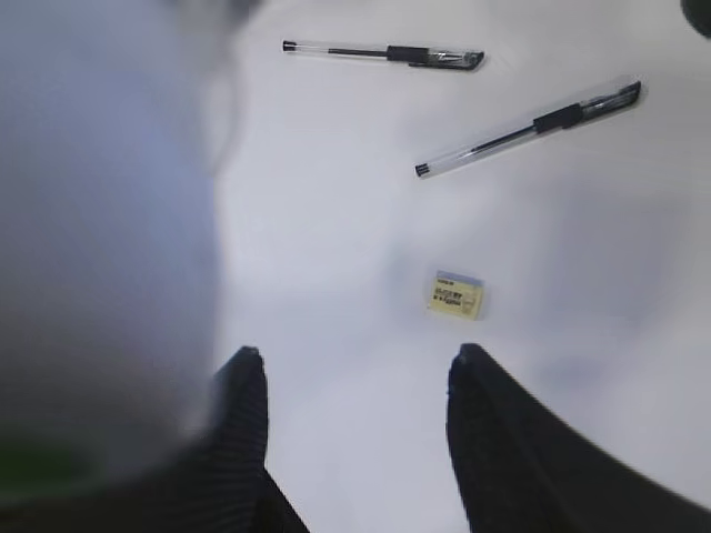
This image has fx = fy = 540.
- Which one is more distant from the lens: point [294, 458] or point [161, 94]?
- Point [161, 94] is deeper.
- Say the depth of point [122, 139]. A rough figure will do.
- 439 millimeters or so.
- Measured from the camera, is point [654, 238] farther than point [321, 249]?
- Nope
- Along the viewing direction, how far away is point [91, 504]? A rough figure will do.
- Looks like 65 millimeters.
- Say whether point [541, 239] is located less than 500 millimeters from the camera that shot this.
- Yep
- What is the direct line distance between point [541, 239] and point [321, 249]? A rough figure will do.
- The distance is about 153 millimeters.
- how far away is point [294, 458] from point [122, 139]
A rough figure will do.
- 280 millimeters or so.
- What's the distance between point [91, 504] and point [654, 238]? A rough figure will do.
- That's roughly 352 millimeters.
